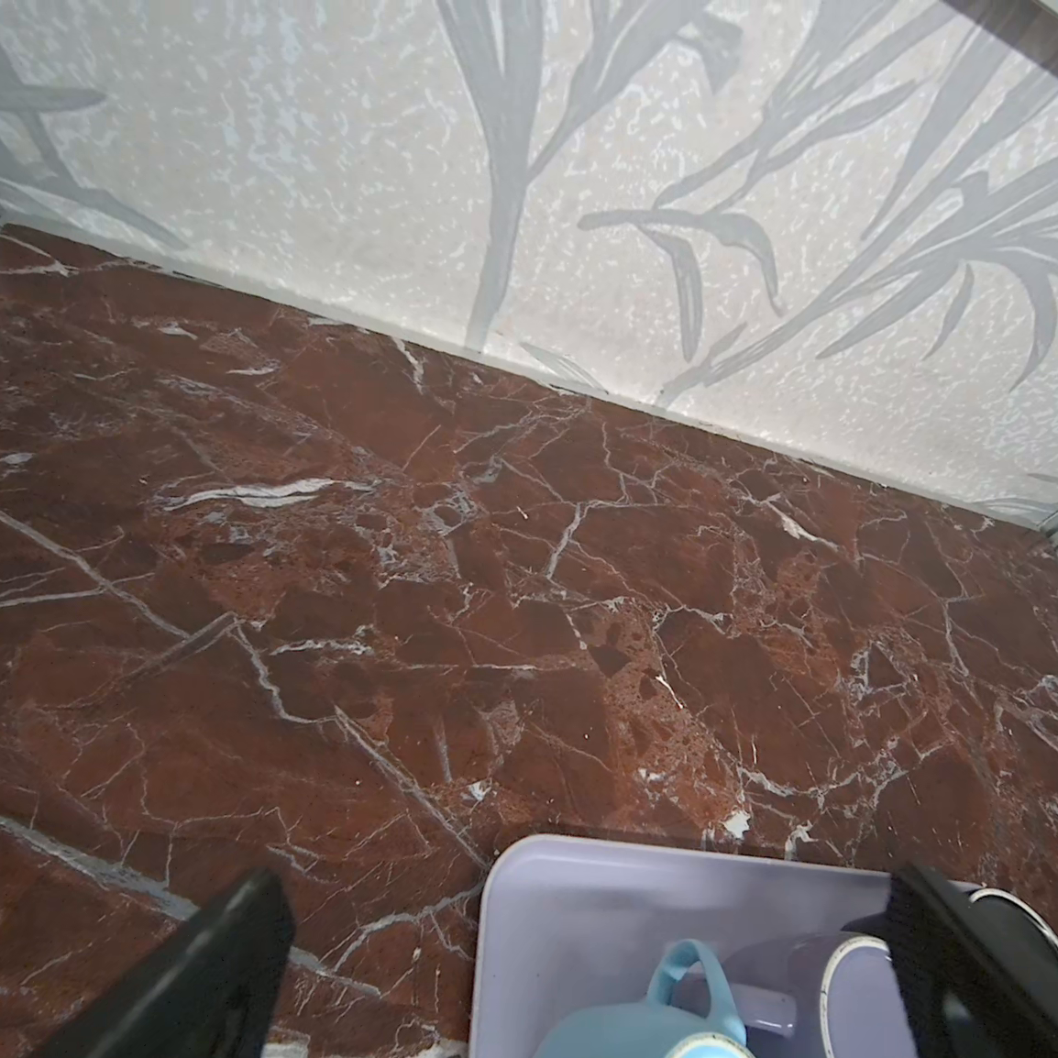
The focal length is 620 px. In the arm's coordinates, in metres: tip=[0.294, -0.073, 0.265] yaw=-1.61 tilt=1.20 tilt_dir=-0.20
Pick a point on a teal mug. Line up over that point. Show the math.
Teal mug: pixel (623, 1052)
Where the gripper would land: (363, 1041)
Error right in the picture ~ 0.085 m
Error up in the picture ~ -0.008 m
Picture right, in the arm's axes = (cos(yaw), sin(yaw)) = (cos(-1.61), sin(-1.61)) = (-0.039, -0.999)
Picture up, in the arm's axes = (-sin(yaw), cos(yaw)) = (0.999, -0.039)
Move = error right * picture right + error up * picture up = 0.085 * (-0.039, -0.999) + (-0.008) * (0.999, -0.039) = (-0.011, -0.085) m
Target = tip + move = (0.294, -0.073) + (-0.011, -0.085) = (0.283, -0.158) m
Distance to move = sqrt((-0.011)**2 + (-0.085)**2) = 0.086 m
Lined up to begin with (within 0.02 m)? 0.086 >= 0.02, so no
